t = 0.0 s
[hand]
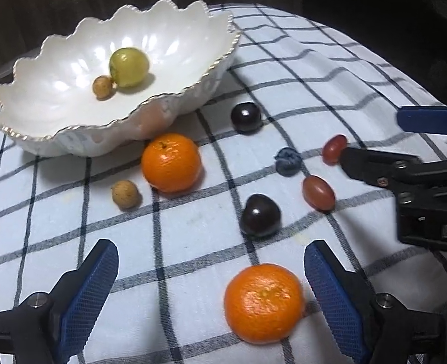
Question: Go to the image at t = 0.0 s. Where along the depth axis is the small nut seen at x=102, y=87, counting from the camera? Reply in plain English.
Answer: The small nut seen at x=102, y=87 is at a depth of 28.7 cm.

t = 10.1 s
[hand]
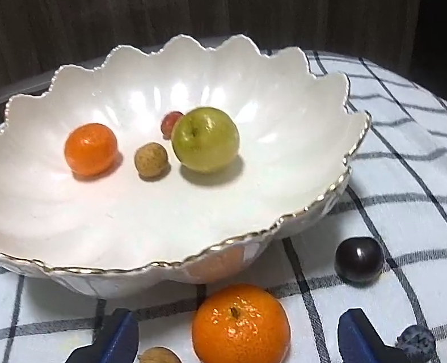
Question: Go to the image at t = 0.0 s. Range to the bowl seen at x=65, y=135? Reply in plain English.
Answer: The estimated depth of the bowl seen at x=65, y=135 from the camera is 17.6 cm.

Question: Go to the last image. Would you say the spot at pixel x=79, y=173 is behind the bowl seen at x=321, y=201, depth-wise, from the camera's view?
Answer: yes

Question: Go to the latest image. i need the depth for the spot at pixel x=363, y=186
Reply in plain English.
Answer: The photo places the spot at pixel x=363, y=186 at a depth of 24.5 cm.

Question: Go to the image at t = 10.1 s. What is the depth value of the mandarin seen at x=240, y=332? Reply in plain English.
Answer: The camera's distance to the mandarin seen at x=240, y=332 comes out to 13.7 cm.

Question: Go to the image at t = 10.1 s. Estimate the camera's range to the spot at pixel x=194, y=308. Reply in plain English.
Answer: The spot at pixel x=194, y=308 appears at a camera distance of 18.5 cm.

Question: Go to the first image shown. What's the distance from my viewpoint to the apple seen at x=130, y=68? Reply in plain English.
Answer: Looking through the camera, the apple seen at x=130, y=68 is about 27.7 cm away.

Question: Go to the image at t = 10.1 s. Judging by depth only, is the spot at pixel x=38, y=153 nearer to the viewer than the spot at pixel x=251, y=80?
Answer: yes

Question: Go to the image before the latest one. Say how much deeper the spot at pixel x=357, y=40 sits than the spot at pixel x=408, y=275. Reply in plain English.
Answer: Relative to the spot at pixel x=408, y=275, the spot at pixel x=357, y=40 is further back by 47.2 cm.

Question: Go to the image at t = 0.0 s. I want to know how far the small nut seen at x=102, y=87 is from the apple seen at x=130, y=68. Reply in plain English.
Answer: A straight line from the small nut seen at x=102, y=87 to the apple seen at x=130, y=68 would be 4.1 cm long.

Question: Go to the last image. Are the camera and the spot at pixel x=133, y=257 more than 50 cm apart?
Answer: no

